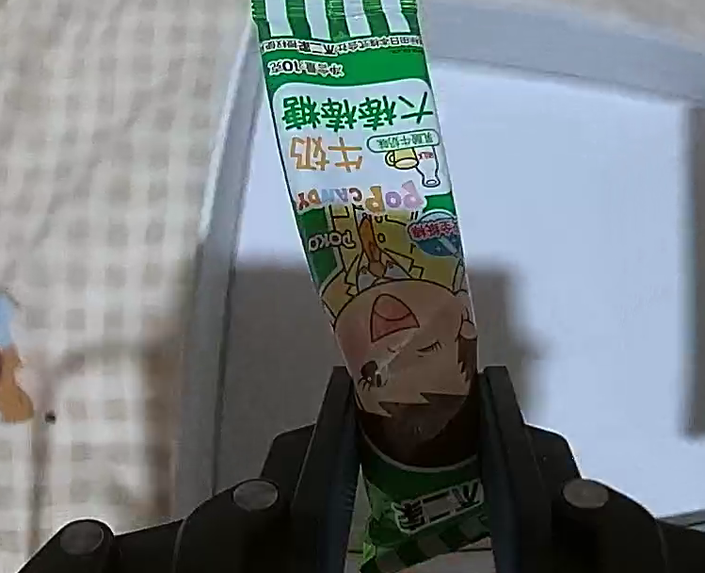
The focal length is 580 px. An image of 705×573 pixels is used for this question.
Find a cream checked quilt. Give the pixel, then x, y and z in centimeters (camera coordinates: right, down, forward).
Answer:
(56, 124), at (-11.6, -5.9, 19.7)

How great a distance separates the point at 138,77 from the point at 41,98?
4.1cm

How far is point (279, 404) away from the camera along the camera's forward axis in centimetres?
17.9

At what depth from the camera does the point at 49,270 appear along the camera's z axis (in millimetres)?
178

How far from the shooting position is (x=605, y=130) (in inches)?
8.64

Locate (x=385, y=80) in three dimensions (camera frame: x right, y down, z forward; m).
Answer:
(0.006, -0.042, 0.113)

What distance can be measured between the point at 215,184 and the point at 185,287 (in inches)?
1.58

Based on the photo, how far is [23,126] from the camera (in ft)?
0.64

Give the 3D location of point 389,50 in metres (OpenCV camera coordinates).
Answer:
(0.007, -0.048, 0.112)

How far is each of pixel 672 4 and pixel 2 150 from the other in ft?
1.13

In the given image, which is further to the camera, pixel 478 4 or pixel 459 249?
pixel 478 4

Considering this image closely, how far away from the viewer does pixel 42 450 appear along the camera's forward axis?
0.543 ft

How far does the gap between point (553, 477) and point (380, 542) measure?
0.154 feet

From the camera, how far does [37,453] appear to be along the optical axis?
164mm

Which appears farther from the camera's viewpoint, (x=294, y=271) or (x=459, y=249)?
(x=294, y=271)

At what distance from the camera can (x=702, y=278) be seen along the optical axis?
201mm

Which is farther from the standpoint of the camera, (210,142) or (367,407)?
(210,142)

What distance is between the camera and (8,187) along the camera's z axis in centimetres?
18.8
